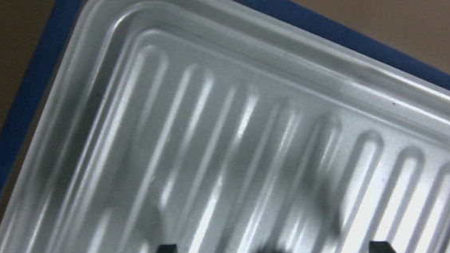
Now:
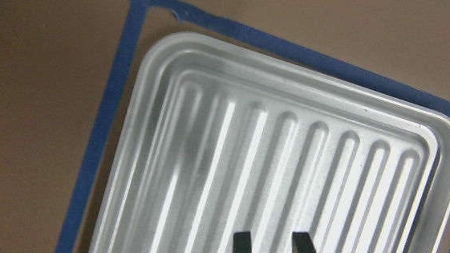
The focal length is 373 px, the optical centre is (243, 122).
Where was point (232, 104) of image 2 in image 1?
[209, 81]
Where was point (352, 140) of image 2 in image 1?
[373, 145]
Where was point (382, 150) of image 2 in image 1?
[413, 161]
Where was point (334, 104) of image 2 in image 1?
[352, 92]
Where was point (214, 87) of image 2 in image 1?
[186, 57]
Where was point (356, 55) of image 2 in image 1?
[385, 28]
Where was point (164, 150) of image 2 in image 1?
[110, 139]
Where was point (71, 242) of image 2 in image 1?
out of view
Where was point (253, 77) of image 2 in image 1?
[242, 46]
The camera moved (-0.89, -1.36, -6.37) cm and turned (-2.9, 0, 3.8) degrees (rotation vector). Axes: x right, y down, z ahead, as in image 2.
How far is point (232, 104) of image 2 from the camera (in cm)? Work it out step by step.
Match in image 1: (209, 81)
Lens distortion: small
Without the rotation = (209, 81) rotated by (2.9, 0, -3.8) degrees = (205, 64)
Parallax in y = 64 - 104 = -40 px
Pixels from centre = 64 - 122 = -58 px
Depth = (focal length * move down - pixels from centre * move ahead) / parallax = (373 * (-1.36) - (-58) * (-6.37)) / (-40) = (-507.28 - 369.46) / (-40) = -876.74 / (-40) = 21.9 cm
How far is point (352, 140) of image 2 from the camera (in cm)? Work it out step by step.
Match in image 1: (373, 145)
Lens distortion: small
Without the rotation = (373, 145) rotated by (2.9, 0, -3.8) degrees = (373, 117)
Parallax in y = 117 - 140 = -23 px
Pixels from centre = 117 - 122 = -5 px
Depth = (focal length * move down - pixels from centre * move ahead) / parallax = (373 * (-1.36) - (-5) * (-6.37)) / (-23) = (-507.28 - 31.85) / (-23) = -539.13 / (-23) = 23.4 cm
